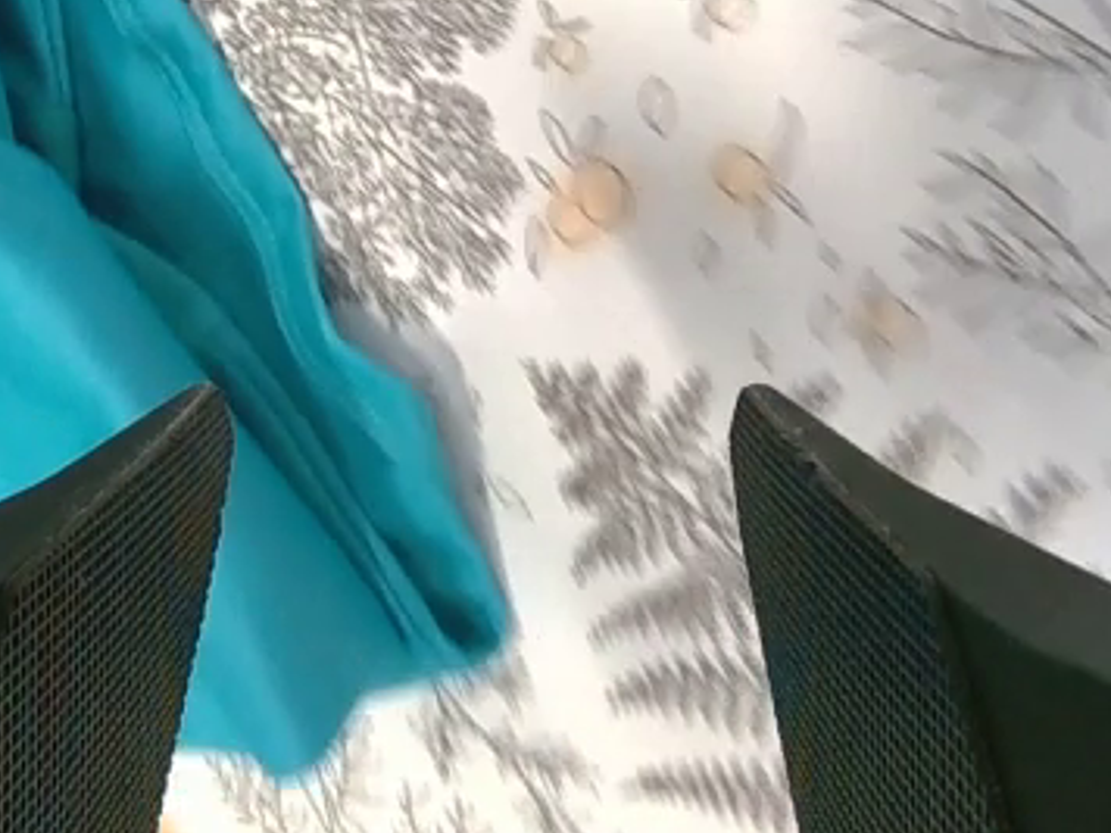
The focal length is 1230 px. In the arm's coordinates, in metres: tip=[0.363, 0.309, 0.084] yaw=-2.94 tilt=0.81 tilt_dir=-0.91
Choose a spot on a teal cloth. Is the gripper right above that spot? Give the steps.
Teal cloth: at (73, 241)
Going straight down, the gripper lands at: (646, 307)
Gap right in the picture ~ -0.084 m
Gap up in the picture ~ 0.011 m
Picture right, in the arm's axes = (cos(yaw), sin(yaw)) = (cos(-2.94), sin(-2.94)) = (-0.980, -0.200)
Picture up, in the arm's axes = (-sin(yaw), cos(yaw)) = (0.200, -0.980)
Move = gap right * picture right + gap up * picture up = -0.084 * (-0.980, -0.200) + 0.011 * (0.200, -0.980) = (0.085, 0.006) m
New position = tip + move = (0.363, 0.309) + (0.085, 0.006) = (0.448, 0.315) m
Length of the move = sqrt(0.085**2 + 0.006**2) = 0.085 m
Lined up (within 0.02 m)? 0.085 >= 0.02, so no
